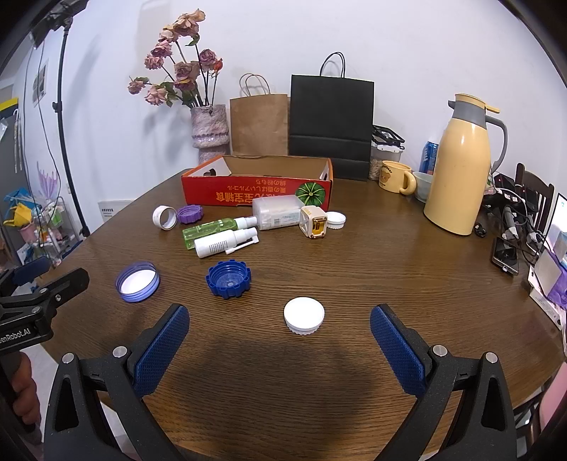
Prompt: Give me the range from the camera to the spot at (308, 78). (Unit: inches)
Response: 19.8 in

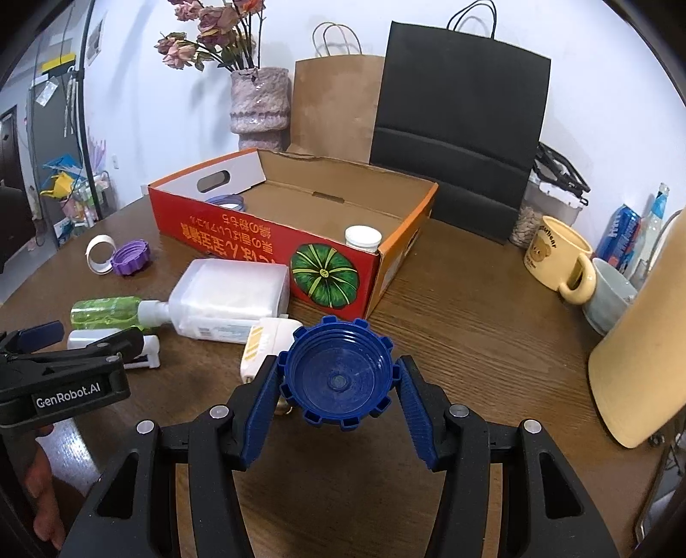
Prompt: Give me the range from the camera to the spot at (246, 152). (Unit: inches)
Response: 15.5 in

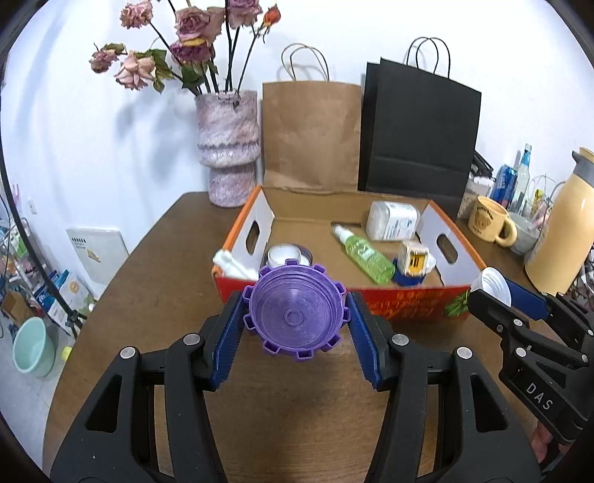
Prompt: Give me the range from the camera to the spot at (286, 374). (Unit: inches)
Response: 7.5 in

